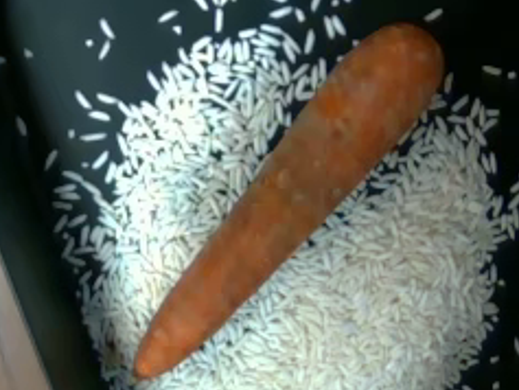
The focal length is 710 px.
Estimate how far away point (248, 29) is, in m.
0.210
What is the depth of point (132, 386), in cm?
23.4
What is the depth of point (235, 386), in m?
0.238
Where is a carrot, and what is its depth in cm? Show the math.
Position in the image: (364, 110)
Endpoints: (149, 377), (424, 33)
Span in the image = sqrt((424 - 149)**2 + (377 - 33)**2) = 440 px
True span ~ 12.7 cm
Depth = focal length * true span / span in the image = 710 * 12.7 / 440 = 20.5 cm
